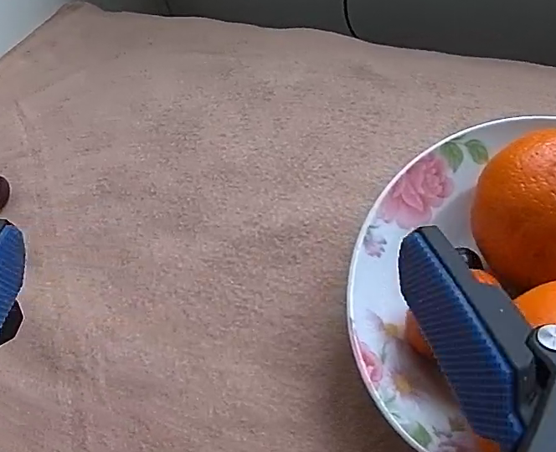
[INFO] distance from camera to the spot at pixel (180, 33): 0.397 m
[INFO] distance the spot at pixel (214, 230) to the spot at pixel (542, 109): 0.206 m
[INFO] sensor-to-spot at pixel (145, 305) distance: 0.258 m
